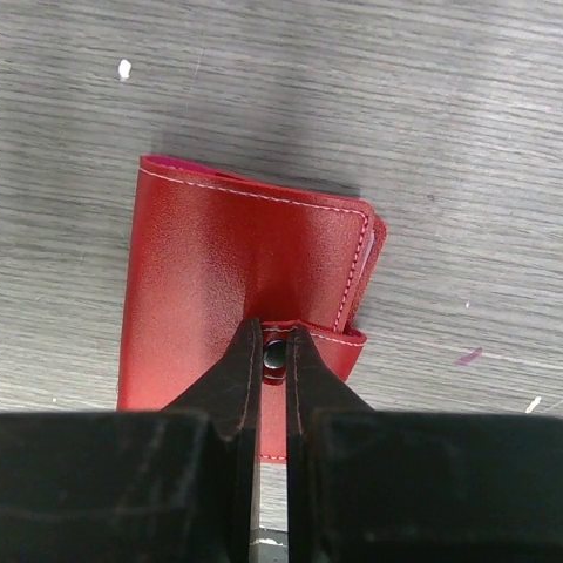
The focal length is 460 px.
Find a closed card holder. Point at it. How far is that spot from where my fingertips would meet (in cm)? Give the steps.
Where the fingertips would meet: pixel (275, 336), depth ~ 14.9 cm
Closed card holder: pixel (249, 283), depth ~ 14.3 cm
Ahead = object depth - fingertip depth = 14.3 - 14.9 = -0.6 cm
Right of the fingertips ~ -0.8 cm
Down from the fingertips ~ -1.7 cm
Straight-line distance = sqrt(ahead**2 + right**2 + down**2) = sqrt((-0.6)**2 + (-0.8)**2 + (-1.7)**2) = 2.0 cm
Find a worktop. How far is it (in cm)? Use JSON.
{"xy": [517, 141], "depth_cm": 13.5}
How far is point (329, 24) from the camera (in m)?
0.126
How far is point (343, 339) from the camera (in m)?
0.151
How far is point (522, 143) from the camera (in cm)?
13.6
